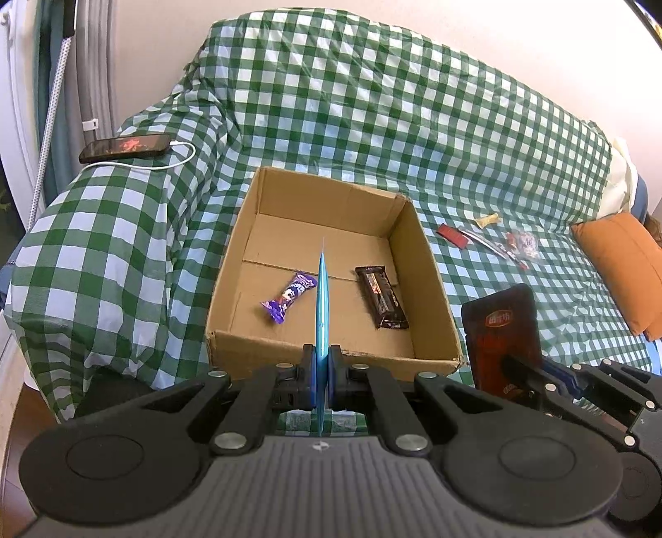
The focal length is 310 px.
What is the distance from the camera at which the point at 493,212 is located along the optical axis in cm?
84.7

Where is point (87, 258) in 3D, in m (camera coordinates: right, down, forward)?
(-0.262, -0.021, 0.268)

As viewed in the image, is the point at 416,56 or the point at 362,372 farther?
the point at 416,56

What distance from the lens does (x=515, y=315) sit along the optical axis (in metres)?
0.181

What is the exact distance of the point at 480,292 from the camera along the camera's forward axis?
0.603 meters

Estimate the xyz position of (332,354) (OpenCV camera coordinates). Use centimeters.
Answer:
(0.4, 3.3, 12.8)

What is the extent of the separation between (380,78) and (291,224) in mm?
460

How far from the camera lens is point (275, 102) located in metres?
0.675

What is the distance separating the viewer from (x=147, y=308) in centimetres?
33.1

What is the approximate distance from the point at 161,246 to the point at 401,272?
38.7 cm

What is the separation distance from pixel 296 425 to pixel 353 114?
0.703 m

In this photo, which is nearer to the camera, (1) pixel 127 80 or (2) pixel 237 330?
(2) pixel 237 330

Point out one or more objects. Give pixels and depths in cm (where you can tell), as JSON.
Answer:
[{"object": "dark brown bar", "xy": [383, 296], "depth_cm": 47.5}, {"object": "orange cushion", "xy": [621, 269]}, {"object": "phone", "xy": [124, 147], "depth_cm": 39.5}, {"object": "purple snack", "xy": [290, 296], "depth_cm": 42.0}, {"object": "thin blue packet", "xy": [322, 298]}, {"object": "flat red packet", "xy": [501, 331], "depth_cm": 19.0}]

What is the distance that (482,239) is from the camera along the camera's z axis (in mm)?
738

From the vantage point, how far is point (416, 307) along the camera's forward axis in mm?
450

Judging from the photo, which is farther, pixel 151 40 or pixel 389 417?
pixel 151 40

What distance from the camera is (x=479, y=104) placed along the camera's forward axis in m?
0.692

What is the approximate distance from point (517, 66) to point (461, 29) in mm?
244
